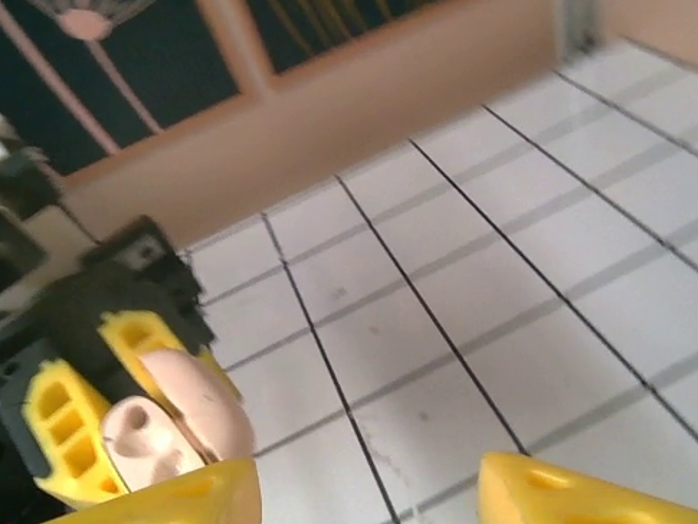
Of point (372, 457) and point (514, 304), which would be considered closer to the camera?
point (372, 457)

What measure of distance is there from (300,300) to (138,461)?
395mm

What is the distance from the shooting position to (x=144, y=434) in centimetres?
18.0

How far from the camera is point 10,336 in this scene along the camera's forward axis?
207 millimetres

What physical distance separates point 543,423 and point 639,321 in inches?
4.51

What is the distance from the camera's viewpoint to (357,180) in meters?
0.674

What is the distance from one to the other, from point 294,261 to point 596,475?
1.170 ft

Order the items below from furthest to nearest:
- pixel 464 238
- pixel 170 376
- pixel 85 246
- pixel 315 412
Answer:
pixel 464 238 > pixel 315 412 > pixel 85 246 > pixel 170 376

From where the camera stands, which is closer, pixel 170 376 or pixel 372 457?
pixel 170 376

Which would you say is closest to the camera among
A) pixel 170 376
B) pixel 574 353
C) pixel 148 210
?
pixel 170 376

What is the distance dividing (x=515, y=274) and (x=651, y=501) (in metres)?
0.448

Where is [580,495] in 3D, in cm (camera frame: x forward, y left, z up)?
(7.2, -3.0, -3.0)

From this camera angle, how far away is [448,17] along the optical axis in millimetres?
707

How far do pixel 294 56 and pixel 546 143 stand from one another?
1.000ft

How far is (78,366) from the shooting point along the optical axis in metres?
0.218

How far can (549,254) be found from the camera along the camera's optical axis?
0.507m

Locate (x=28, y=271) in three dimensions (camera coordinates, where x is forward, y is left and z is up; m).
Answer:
(0.193, 0.109, -0.003)

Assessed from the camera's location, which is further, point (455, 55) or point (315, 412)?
point (455, 55)

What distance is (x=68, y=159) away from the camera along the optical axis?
64.9 cm

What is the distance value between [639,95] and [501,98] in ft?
0.509

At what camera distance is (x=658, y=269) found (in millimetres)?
460

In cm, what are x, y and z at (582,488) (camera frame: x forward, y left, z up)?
(7.3, -3.1, -3.0)

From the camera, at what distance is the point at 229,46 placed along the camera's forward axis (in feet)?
2.101
